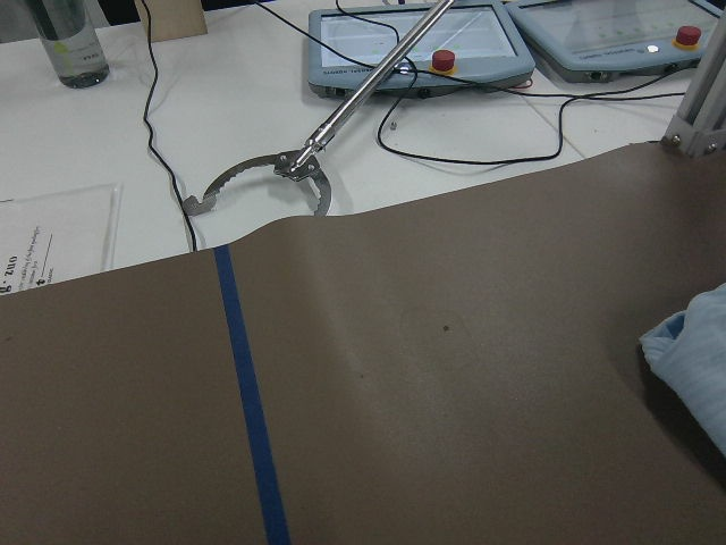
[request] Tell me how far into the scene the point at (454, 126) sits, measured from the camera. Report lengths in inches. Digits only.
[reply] 25.6
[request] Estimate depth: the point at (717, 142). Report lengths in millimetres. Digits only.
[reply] 410
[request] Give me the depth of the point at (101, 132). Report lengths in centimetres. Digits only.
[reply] 65.7
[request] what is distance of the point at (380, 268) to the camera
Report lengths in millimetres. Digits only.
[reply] 351
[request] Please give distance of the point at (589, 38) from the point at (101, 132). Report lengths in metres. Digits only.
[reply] 0.663
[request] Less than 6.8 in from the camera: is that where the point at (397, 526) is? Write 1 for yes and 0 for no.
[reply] 0
